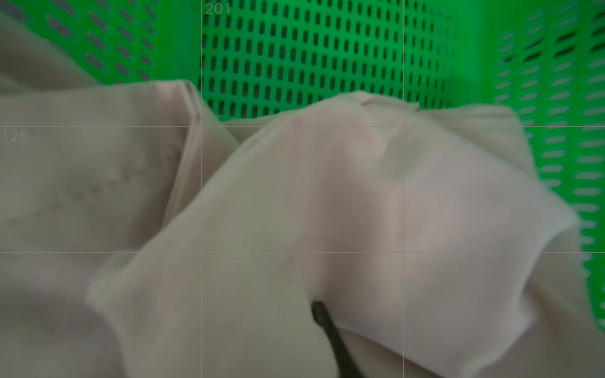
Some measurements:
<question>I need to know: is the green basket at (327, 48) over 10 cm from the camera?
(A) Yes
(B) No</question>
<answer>A</answer>
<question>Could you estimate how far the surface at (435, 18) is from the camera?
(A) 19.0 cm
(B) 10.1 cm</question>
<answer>A</answer>
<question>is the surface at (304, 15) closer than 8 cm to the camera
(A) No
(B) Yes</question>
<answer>A</answer>
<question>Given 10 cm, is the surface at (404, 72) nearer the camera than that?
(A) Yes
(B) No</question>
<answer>B</answer>
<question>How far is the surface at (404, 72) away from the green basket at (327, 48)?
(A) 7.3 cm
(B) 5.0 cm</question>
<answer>A</answer>
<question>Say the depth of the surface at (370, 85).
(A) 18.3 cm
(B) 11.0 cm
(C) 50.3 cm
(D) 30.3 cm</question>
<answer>A</answer>
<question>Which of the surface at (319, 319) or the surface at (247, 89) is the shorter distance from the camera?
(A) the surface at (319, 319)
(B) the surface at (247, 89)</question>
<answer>A</answer>
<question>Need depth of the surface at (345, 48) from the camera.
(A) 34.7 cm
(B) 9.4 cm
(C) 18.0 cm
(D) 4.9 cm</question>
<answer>C</answer>
